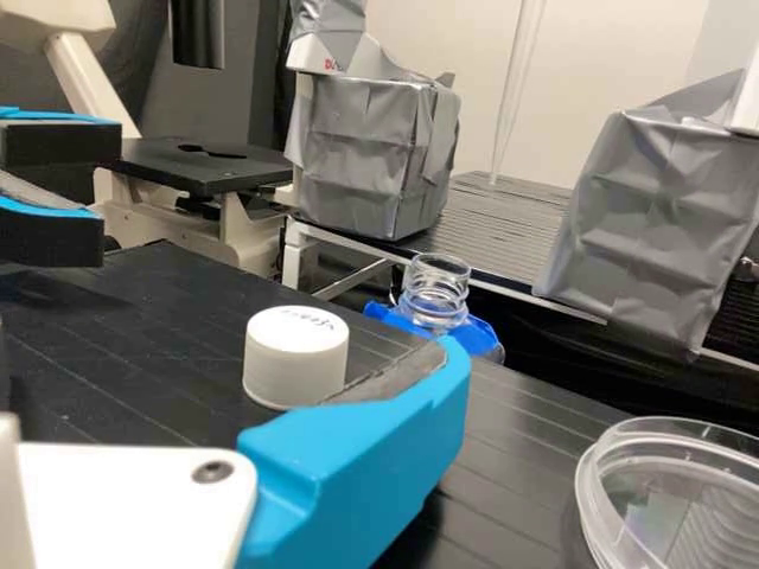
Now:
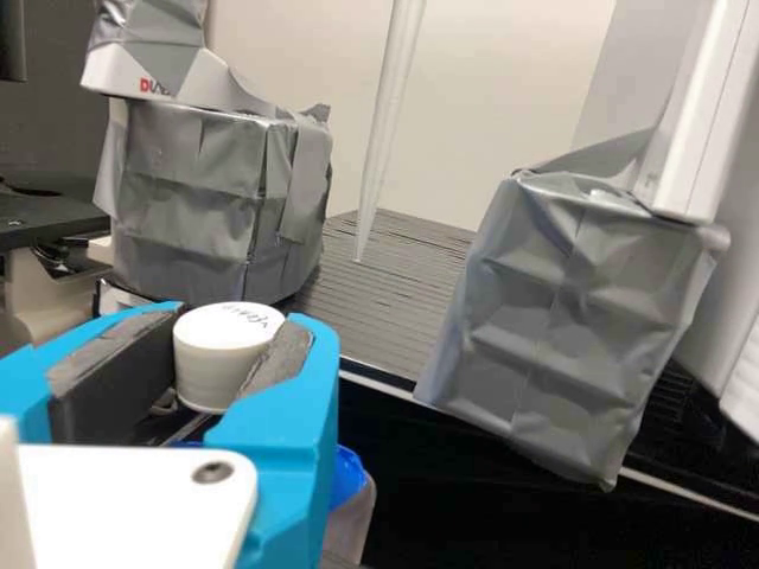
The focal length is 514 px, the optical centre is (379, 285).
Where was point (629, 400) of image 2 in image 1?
[711, 282]
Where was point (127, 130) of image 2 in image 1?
[312, 100]
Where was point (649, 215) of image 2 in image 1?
[728, 133]
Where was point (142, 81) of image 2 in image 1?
[327, 61]
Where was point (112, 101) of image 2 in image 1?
[301, 78]
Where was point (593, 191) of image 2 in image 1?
[684, 118]
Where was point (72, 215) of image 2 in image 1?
[263, 169]
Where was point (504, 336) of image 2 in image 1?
[609, 237]
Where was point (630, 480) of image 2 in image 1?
[711, 358]
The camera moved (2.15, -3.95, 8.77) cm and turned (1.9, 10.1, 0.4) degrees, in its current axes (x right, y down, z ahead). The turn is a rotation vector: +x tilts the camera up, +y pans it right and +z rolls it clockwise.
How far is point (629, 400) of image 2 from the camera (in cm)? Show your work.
Match in image 1: (711, 282)
Lens distortion: small
Without the rotation = (711, 282) rotated by (-1.9, -10.1, -0.4) degrees = (595, 297)
Disparity in y = 297 - 400 = -103 px
Pixels from centre = 297 - 285 = 12 px
Depth = (focal length × move down - pixels from centre × move ahead) / disparity = (514 × (-3.95) - 12 × 8.77) / (-103) = (-2030.3 - 105.24) / (-103) = -2135.54 / (-103) = 20.7 cm
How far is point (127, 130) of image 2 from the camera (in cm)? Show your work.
Match in image 1: (312, 100)
Lens distortion: small
Without the rotation = (312, 100) rotated by (-1.9, -10.1, -0.4) degrees = (217, 113)
Disparity in x = 217 - 127 = 90 px
Pixels from centre = 217 - 379 = -162 px
Depth = (focal length × move right - pixels from centre × move ahead) / disparity = (514 × 2.15 - (-162) × 8.77) / 90 = (1105.1 - (-1420.74)) / 90 = 2525.84 / 90 = 28.1 cm
